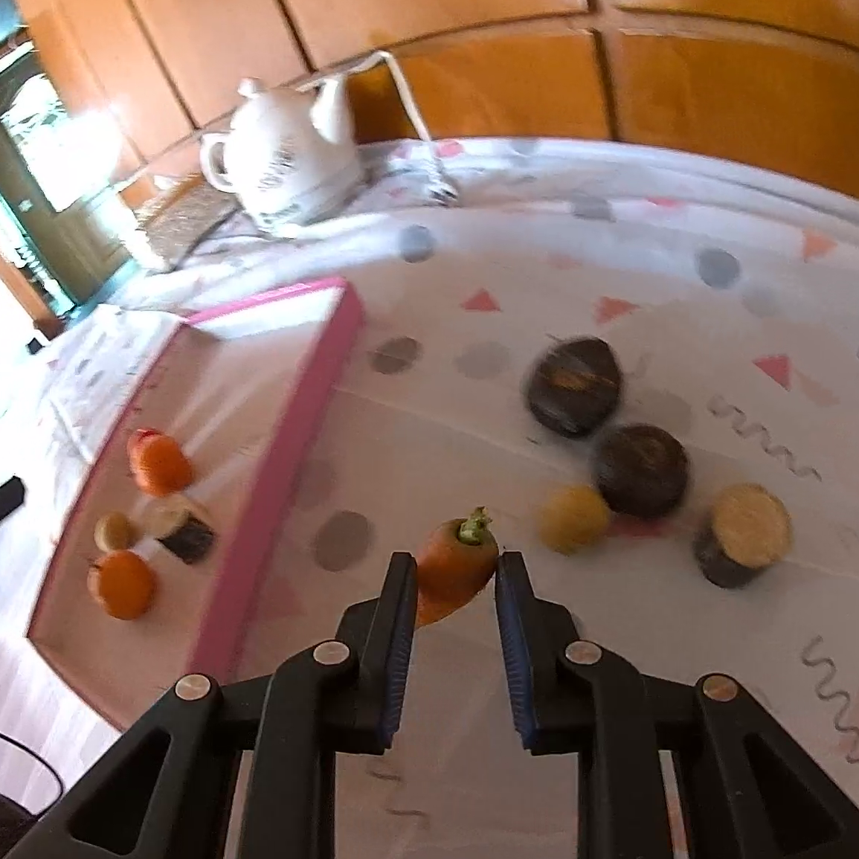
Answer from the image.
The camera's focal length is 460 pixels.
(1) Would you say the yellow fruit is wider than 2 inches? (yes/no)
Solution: No.
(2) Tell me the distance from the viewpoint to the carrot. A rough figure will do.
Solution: 5 inches.
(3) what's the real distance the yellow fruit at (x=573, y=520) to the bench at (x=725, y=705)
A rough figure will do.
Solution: 4 inches.
